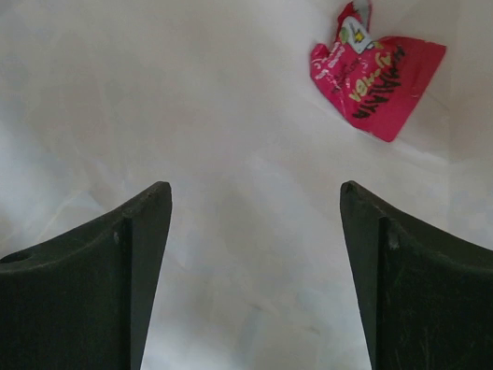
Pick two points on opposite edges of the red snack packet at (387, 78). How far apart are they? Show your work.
Physical size: about 7.7 cm
Endpoints: (334, 43), (418, 99)
Size in the image = sqrt((418 - 334)^2 + (99 - 43)^2) = 101 px
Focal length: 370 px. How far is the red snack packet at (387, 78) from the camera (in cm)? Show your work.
Depth = focal length * physical size / size in the image = 370 * 7.7 / 101 = 28.2 cm
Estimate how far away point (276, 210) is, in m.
0.26
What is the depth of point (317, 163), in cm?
27.4
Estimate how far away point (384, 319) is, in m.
0.10
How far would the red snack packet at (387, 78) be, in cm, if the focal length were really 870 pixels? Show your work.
Depth = focal length * physical size / size in the image = 870 * 7.7 / 101 = 66.3 cm
